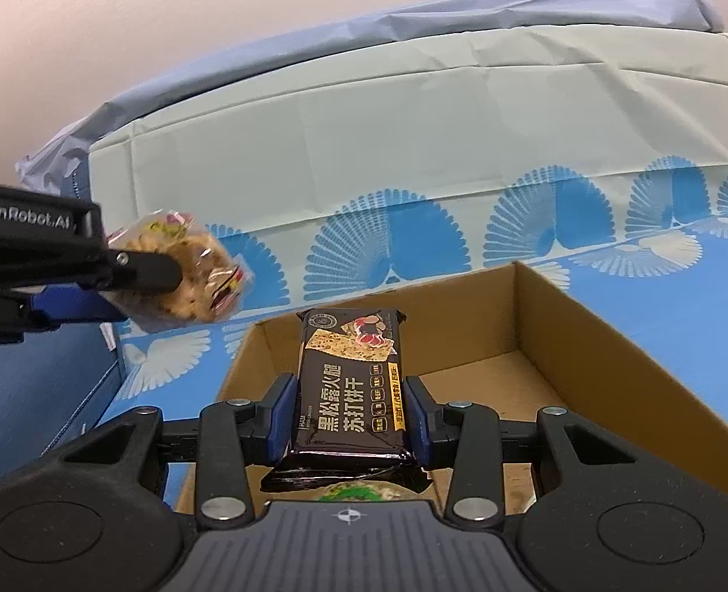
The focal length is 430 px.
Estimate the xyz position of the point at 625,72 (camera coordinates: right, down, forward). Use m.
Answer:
(0.513, -0.427, 0.633)

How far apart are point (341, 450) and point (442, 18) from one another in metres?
0.77

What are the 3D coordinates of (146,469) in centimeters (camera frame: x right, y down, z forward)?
(-4.1, 3.3, 6.8)

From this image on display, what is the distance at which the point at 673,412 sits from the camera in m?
0.19

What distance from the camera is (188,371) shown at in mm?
624

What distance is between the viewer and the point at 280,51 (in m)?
0.64

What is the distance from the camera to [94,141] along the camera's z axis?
0.65 metres

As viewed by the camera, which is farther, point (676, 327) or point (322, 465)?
point (676, 327)

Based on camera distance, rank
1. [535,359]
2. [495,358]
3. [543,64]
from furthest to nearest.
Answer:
1. [543,64]
2. [495,358]
3. [535,359]

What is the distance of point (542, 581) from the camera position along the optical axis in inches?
1.63

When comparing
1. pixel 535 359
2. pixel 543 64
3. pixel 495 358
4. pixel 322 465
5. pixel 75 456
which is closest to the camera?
pixel 75 456

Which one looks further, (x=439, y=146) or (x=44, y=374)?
(x=439, y=146)

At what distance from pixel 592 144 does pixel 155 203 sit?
30.62 inches

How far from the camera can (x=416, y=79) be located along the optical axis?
0.64 m

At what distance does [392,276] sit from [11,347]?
1.944 ft

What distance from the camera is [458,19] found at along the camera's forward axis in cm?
64.3

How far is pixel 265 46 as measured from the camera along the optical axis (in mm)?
645

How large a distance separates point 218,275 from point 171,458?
12.4 cm

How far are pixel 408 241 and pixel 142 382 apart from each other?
49.0cm

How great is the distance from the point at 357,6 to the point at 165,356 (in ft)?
2.47

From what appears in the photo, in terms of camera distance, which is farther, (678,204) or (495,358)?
(678,204)

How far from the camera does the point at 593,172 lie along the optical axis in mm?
667

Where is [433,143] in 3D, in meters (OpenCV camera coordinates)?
(0.114, -0.247, 0.658)
